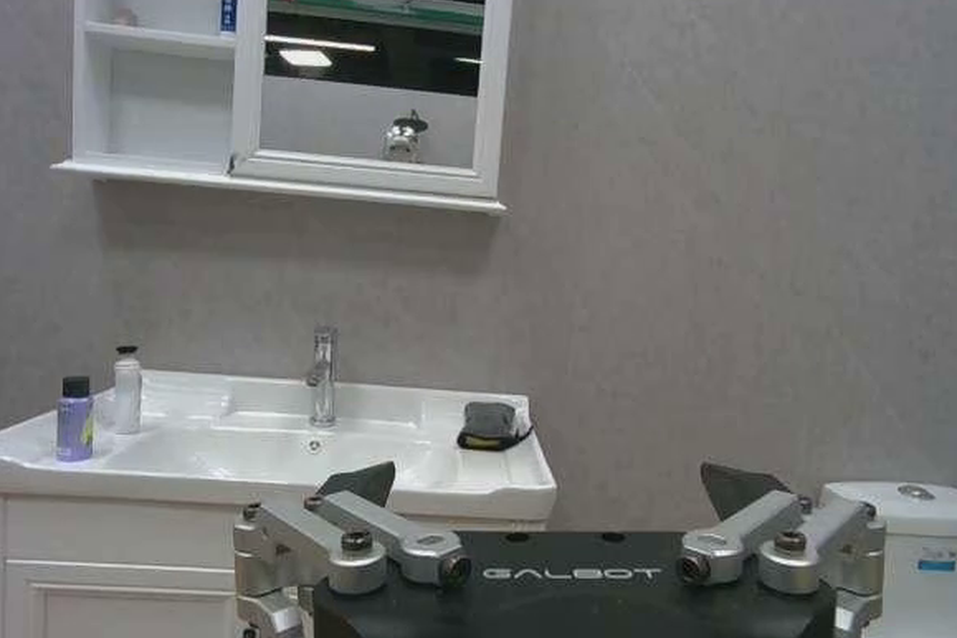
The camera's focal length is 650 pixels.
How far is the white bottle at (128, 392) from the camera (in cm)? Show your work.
Actual size ≈ 14.4 cm
Endpoints: (128, 346), (128, 433)
Apparent size = 433 − 346 = 87 px
Depth = focal length × actual size ÷ apparent size = 650 × 14.4 ÷ 87 = 107.6 cm
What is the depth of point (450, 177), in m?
1.153
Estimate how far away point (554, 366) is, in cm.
130.5
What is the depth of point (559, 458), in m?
1.321
